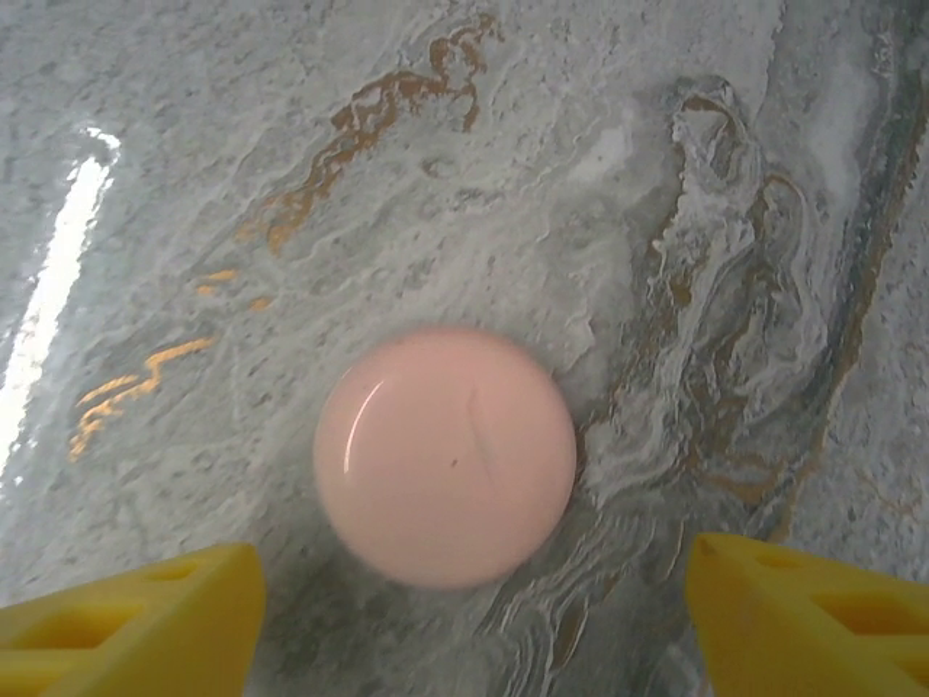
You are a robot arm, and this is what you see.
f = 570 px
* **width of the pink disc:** 4.8 cm.
